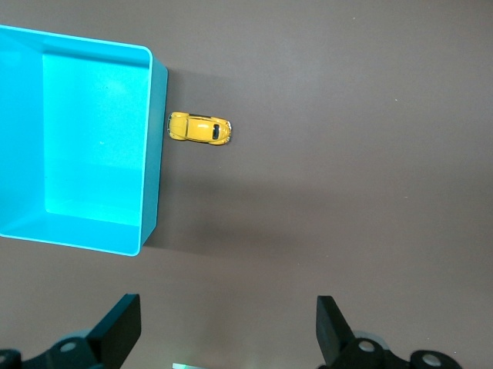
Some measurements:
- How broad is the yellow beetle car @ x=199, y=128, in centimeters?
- approx. 4.4 centimeters
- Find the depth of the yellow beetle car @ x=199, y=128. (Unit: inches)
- approx. 19.8 inches
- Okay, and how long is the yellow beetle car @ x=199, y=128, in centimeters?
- approx. 10.7 centimeters
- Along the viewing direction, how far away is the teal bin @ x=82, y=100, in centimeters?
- approx. 53.3 centimeters
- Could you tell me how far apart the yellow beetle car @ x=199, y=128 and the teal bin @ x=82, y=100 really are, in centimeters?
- approx. 22.4 centimeters
